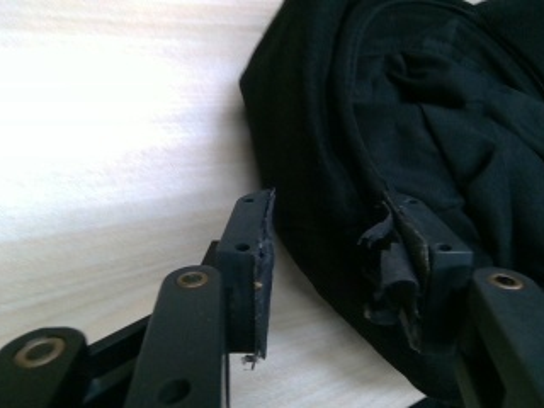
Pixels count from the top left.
| distance the fabric at column 488, row 153 to the surface at column 67, row 72 (cm) | 19 |
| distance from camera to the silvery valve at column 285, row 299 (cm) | no silvery valve in view |
